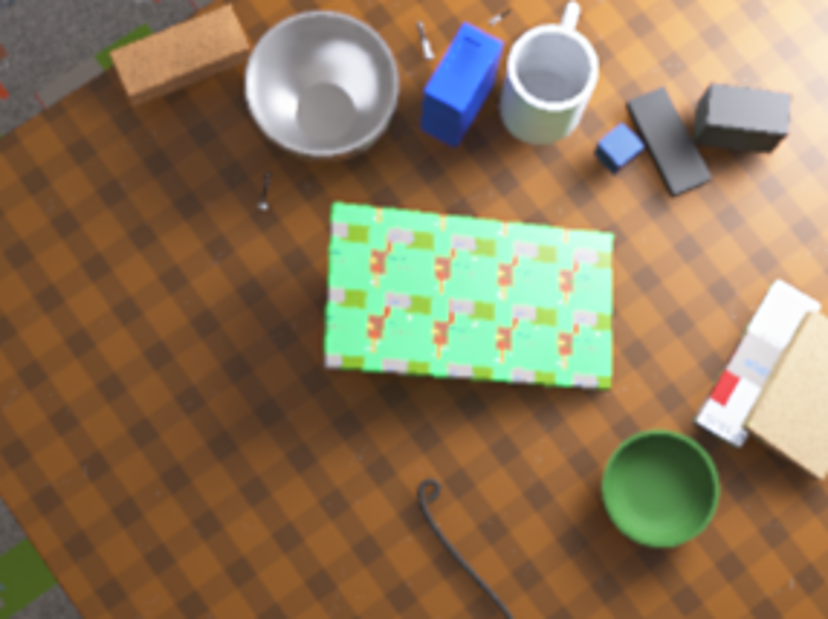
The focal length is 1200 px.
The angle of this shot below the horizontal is 77 deg.
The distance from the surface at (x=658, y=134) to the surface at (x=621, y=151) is 42 mm.
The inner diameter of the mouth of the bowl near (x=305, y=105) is 111 mm.
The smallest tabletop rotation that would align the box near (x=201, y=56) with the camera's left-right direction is 24 deg.
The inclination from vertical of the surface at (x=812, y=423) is 75 deg.
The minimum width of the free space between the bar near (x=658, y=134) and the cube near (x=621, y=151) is 10 mm.
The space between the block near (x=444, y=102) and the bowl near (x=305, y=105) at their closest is 21 mm.
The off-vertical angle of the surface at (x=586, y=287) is 77 deg.
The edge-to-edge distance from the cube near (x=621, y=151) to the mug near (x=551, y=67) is 25 mm.
